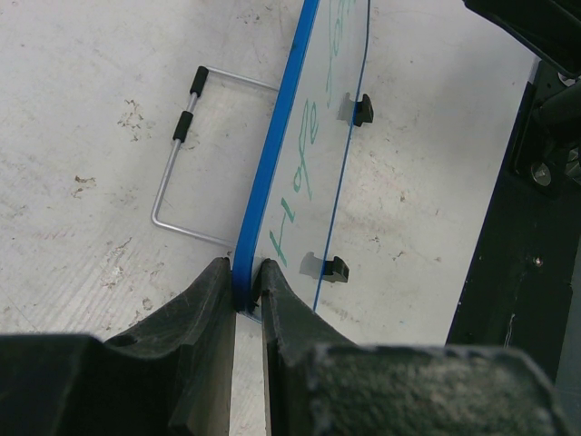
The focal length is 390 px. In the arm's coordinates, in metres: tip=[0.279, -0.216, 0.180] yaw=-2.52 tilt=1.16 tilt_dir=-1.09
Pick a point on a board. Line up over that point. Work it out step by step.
Board: at (286, 226)
Going straight down, the gripper lands at: (187, 297)
Gap right in the image ≈ 0.017 m
Gap up in the image ≈ 0.019 m
Image right, in the arm's axes = (cos(yaw), sin(yaw)) = (cos(-2.52), sin(-2.52)) = (-0.813, -0.582)
Image up, in the arm's axes = (-sin(yaw), cos(yaw)) = (0.582, -0.813)
Move = gap right × image right + gap up × image up = 0.017 × (-0.813, -0.582) + 0.019 × (0.582, -0.813) = (-0.003, -0.025) m
Target = tip + move = (0.279, -0.216) + (-0.003, -0.025) = (0.276, -0.241) m
Length of the move = √((-0.003)² + (-0.025)²) = 0.025 m
Lined up to begin with (within 0.02 m)? 0.025 ≥ 0.02, so no
